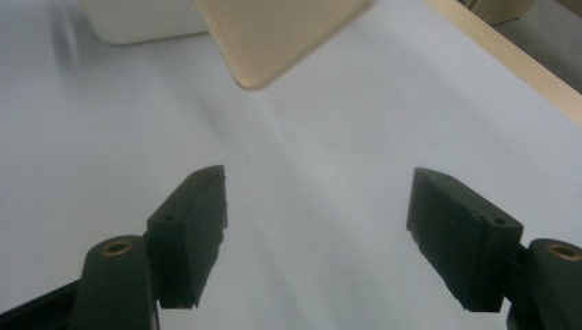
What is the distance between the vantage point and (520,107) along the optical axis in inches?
11.47

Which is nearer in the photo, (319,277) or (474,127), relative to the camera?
(319,277)

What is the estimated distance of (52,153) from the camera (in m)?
0.20

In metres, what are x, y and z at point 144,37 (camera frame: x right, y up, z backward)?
(-0.131, 0.114, -0.267)

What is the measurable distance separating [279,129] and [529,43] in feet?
7.05

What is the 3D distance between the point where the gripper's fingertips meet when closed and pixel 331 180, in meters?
0.11

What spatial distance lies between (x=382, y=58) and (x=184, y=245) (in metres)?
0.30

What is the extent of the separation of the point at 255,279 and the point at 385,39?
28.3cm

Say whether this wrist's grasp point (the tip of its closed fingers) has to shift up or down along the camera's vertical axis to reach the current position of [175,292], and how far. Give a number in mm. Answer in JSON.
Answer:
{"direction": "down", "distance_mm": 23}

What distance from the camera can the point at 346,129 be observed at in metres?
0.25

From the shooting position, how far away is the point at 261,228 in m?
0.20

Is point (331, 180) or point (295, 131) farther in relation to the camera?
point (295, 131)

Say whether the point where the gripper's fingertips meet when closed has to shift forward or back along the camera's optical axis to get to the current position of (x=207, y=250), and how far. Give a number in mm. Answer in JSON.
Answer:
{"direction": "back", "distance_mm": 32}

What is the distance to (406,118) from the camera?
26.5 cm

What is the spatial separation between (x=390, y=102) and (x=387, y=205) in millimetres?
106

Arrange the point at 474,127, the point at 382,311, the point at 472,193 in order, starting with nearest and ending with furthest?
the point at 472,193 < the point at 382,311 < the point at 474,127

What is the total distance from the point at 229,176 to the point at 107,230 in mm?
82

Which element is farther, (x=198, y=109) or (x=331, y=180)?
(x=198, y=109)

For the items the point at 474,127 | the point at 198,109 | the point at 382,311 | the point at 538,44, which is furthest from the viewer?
the point at 538,44

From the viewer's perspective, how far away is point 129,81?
9.77 inches

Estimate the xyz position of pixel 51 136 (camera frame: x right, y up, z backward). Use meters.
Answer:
(-0.171, 0.020, -0.212)

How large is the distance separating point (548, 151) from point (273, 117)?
24.5 centimetres

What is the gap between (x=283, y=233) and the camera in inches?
7.73

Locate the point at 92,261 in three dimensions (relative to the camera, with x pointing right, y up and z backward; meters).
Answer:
(-0.040, -0.020, -0.060)

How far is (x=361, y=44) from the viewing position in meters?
0.32

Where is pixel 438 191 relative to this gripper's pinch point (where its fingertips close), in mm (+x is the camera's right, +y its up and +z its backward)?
(33, -1, 29)

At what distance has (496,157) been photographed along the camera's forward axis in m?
0.25
